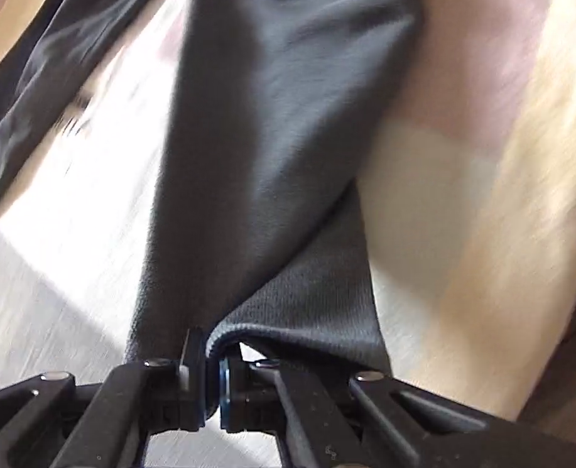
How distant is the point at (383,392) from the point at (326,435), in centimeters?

2.0

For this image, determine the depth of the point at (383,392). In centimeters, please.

8.8

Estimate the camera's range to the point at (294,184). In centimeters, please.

18.0

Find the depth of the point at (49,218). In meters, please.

0.314

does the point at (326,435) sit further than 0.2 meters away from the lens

no

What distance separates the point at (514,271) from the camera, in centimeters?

18.2

